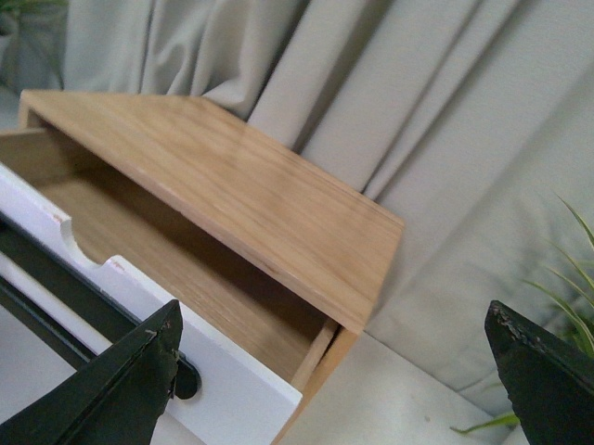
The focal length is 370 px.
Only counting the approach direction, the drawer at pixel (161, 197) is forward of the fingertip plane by 0.19 m.
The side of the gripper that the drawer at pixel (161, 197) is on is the left.
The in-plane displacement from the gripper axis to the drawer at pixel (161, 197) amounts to 0.12 m left and 0.06 m down.
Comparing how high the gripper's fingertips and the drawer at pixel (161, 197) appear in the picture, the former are lower.
